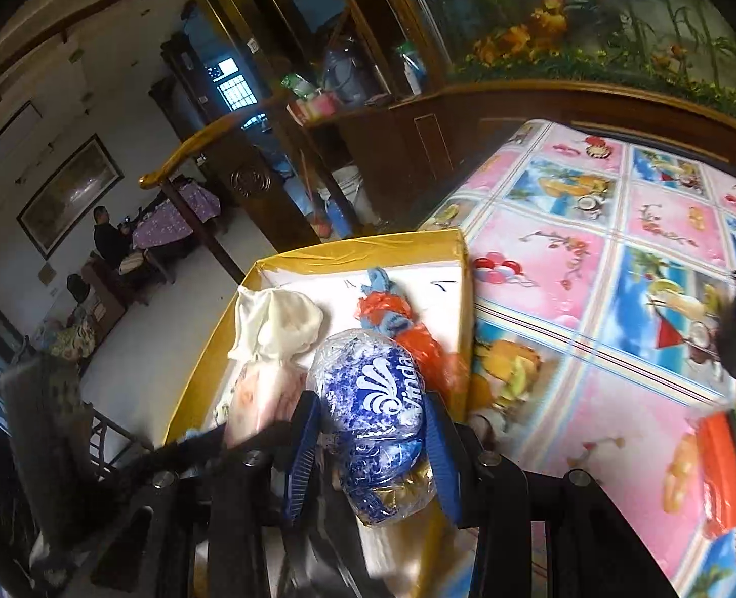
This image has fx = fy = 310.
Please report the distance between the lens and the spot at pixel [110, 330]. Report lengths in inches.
Around 121.1 inches.

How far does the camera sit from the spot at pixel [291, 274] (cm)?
The camera is 34.2 centimetres from the spot at pixel [291, 274].

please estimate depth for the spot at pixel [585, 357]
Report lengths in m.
I'd say 0.180 metres.

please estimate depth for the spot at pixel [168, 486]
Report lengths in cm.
Estimated at 5.9 centimetres.

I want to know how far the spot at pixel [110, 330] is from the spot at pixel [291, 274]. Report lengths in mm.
~4343 millimetres

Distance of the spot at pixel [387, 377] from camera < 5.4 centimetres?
No.

